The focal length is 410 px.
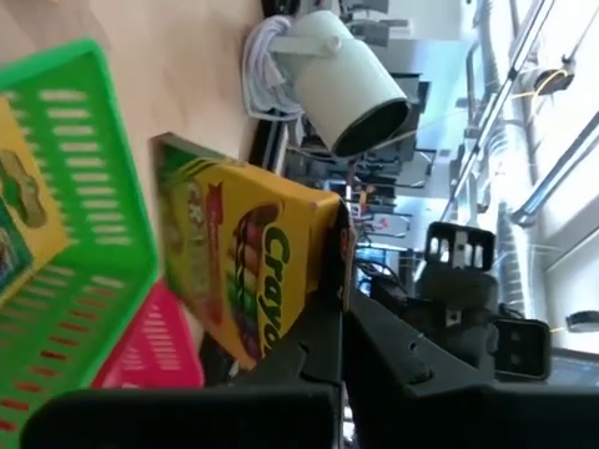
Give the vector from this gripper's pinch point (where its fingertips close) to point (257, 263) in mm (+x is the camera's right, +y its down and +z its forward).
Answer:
(-23, -9, 10)

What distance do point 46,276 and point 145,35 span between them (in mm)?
178

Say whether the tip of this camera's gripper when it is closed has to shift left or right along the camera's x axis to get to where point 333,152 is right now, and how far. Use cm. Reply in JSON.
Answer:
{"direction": "right", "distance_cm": 3.0}

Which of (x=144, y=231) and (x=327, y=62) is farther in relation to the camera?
(x=327, y=62)

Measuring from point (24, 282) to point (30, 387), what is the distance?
52 mm

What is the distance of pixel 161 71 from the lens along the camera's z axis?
29.9 centimetres

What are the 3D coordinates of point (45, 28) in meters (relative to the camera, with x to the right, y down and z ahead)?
(-0.120, -0.093, 0.190)

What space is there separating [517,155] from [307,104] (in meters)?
4.43

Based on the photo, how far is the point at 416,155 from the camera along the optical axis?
15.202ft

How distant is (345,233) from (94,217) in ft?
0.43

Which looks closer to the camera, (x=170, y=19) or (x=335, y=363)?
(x=335, y=363)

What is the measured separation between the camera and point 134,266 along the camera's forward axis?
19.3cm

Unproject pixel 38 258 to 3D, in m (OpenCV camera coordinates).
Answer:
(-0.117, 0.015, 0.179)

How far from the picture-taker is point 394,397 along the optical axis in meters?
0.06

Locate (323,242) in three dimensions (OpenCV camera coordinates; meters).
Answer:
(0.006, 0.005, 0.104)

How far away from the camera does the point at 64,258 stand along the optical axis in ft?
0.62

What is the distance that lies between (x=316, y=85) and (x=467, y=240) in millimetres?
242

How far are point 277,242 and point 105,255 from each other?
0.12m

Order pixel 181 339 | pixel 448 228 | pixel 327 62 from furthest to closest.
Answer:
pixel 327 62 > pixel 448 228 > pixel 181 339

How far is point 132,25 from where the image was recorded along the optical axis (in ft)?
0.85

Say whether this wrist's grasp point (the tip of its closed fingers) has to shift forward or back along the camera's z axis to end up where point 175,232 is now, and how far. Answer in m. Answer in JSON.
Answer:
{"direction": "forward", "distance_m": 0.046}

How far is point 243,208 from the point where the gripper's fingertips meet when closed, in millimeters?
38

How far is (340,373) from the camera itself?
62 millimetres

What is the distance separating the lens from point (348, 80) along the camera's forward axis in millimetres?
450

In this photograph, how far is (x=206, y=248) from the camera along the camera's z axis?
0.460 ft

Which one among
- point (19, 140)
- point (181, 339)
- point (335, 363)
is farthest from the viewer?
point (181, 339)

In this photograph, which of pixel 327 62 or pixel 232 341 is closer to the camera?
pixel 232 341
